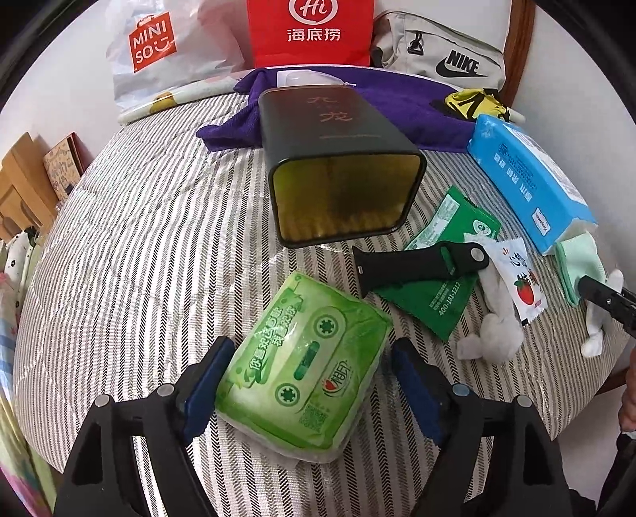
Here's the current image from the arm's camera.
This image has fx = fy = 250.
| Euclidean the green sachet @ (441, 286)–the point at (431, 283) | 0.007 meters. |
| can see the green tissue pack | Y. |
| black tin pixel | (341, 175) |
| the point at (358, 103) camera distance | 0.131 meters. |
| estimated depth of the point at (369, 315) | 0.102 meters. |
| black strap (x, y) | (421, 264) |
